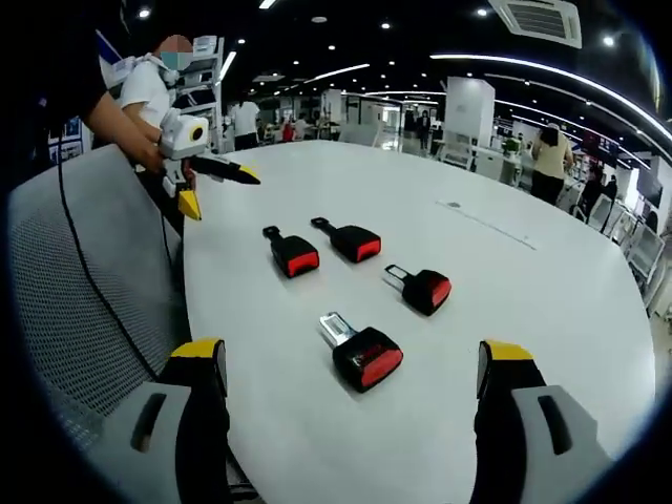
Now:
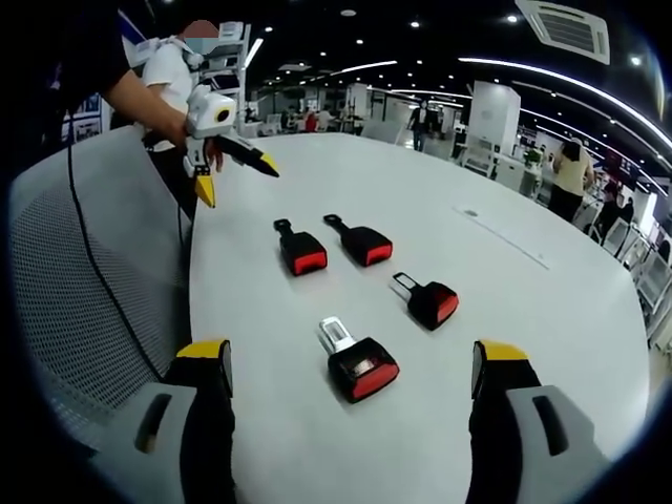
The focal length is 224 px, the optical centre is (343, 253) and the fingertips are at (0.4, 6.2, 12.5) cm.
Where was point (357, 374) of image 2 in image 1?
[363, 363]
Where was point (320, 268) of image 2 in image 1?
[313, 268]
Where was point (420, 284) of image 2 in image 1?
[411, 273]
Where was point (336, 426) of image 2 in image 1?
[345, 417]
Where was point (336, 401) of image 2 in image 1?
[344, 392]
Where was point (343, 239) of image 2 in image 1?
[333, 240]
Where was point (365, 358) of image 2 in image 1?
[369, 347]
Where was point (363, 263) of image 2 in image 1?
[354, 259]
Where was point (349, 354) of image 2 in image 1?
[352, 345]
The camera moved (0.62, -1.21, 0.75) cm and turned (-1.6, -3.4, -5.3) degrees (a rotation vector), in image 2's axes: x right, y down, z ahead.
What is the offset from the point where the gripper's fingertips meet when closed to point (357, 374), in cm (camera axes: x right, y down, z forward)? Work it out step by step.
Same point in image 1: (363, 363)
Lens distortion: too large to triangulate
Depth by eye ≈ 16.1 cm
Right of the camera ≈ 1.1 cm
Down from the camera ≈ 9.7 cm
From the fingertips = (right, down, depth) - fingertips = (1.1, 9.7, 16.1) - (0.4, 6.2, 12.5) = (0.7, 3.5, 3.6) cm
Would the fingertips close on that exact spot? no
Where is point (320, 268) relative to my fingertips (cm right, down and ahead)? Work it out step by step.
Same point in image 1: (313, 268)
Lens distortion: small
With the camera's turn undone = (313, 268) rotated by (1.6, 3.4, 5.3) degrees = (325, 259)
Disparity in y = 259 - 268 = -9 px, too small to triangulate
Depth by eye ≈ 30.8 cm
Right of the camera = (x - centre x) × depth / focal length = (320 - 343) × 30.8 / 224 = -3.2 cm
Down from the camera = (y - centre y) × depth / focal length = (268 - 253) × 30.8 / 224 = 2.1 cm
From the fingertips = (right, down, depth) - fingertips = (-3.2, 2.1, 30.8) - (0.4, 6.2, 12.5) = (-3.6, -4.1, 18.3) cm
Would the fingertips close on that exact spot? no
